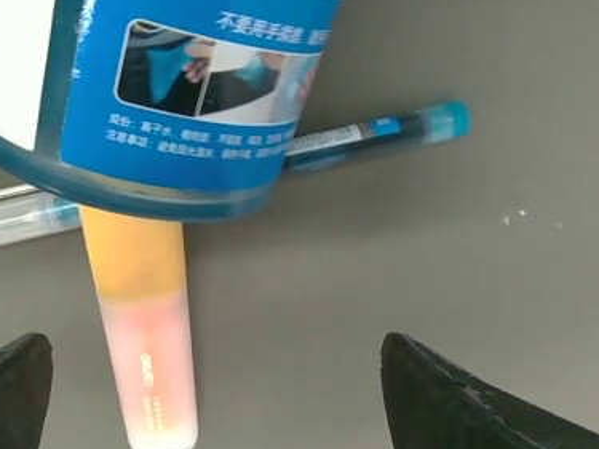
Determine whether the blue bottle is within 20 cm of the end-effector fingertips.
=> yep
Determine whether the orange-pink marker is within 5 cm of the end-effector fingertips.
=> yep
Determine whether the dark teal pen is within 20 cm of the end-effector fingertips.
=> yep
